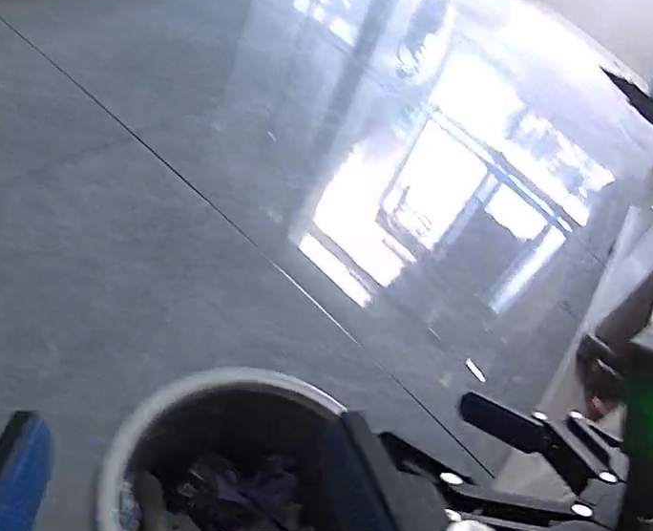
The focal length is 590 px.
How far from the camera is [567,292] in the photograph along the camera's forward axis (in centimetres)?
124.5

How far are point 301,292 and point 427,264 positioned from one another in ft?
0.958

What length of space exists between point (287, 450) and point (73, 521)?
26.9cm

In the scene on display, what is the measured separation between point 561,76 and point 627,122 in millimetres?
381

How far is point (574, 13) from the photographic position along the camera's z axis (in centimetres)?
322.8

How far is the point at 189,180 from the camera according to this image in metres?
0.998

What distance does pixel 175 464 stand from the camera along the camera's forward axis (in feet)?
1.646

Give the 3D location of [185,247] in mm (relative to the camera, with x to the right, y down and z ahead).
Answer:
(-218, -28, 893)

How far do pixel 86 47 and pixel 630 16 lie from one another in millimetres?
3266

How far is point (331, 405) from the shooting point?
490 mm

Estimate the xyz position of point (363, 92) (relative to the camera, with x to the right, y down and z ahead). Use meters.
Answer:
(0.106, -0.441, 1.469)

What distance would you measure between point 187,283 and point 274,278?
5.59 inches

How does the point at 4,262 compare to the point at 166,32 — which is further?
the point at 166,32

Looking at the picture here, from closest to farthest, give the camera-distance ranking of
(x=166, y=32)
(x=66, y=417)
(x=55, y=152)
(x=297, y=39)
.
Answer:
1. (x=66, y=417)
2. (x=55, y=152)
3. (x=166, y=32)
4. (x=297, y=39)

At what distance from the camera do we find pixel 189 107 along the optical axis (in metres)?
1.146

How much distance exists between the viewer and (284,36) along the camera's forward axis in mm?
1522

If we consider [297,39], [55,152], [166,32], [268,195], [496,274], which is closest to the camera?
[55,152]

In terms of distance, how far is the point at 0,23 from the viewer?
112.0 centimetres

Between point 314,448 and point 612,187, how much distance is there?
64.94 inches

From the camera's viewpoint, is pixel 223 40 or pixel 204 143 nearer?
pixel 204 143

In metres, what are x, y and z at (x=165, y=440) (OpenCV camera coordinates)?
(-0.131, 0.148, 0.464)

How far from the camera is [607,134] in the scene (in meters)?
2.123

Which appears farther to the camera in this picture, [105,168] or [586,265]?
[586,265]
